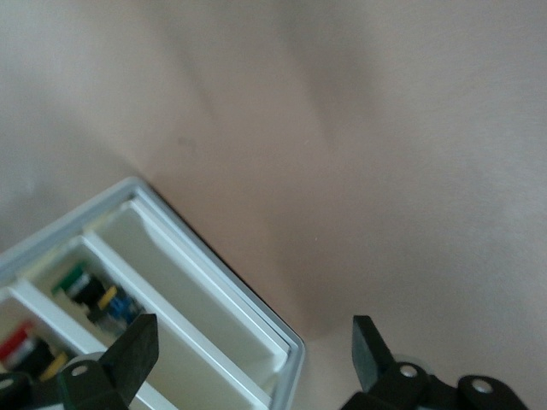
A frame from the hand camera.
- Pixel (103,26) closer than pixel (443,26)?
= No
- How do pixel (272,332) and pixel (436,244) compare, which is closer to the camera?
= pixel (436,244)
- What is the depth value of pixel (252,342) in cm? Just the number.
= 40.1
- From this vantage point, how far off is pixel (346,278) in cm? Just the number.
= 33.5
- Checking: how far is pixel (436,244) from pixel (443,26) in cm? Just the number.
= 16.7
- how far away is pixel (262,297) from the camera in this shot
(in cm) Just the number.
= 39.2
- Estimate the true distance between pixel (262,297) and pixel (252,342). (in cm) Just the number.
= 5.9
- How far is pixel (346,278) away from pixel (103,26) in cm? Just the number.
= 32.7
